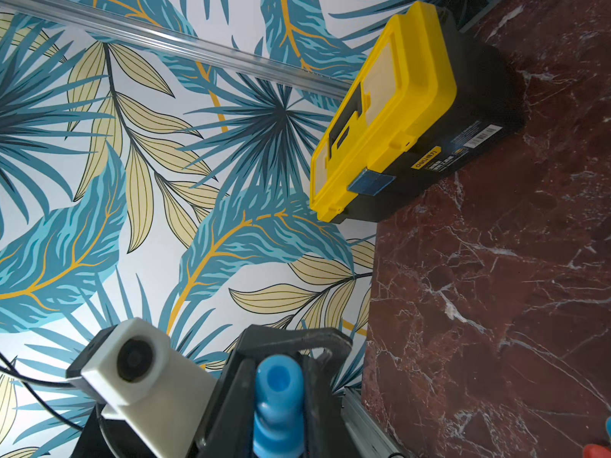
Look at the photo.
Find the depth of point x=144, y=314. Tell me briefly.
From the lens, point x=144, y=314 is about 53.9 cm away.

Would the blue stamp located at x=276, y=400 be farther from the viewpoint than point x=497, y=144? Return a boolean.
False

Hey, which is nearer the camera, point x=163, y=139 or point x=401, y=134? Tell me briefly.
The nearer to the camera, of point x=163, y=139 and point x=401, y=134, is point x=401, y=134.

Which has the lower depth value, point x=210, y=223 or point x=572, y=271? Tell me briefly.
Depth-wise, of point x=210, y=223 and point x=572, y=271, the nearer is point x=572, y=271.

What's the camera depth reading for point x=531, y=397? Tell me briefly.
Looking through the camera, point x=531, y=397 is about 32.5 cm away.

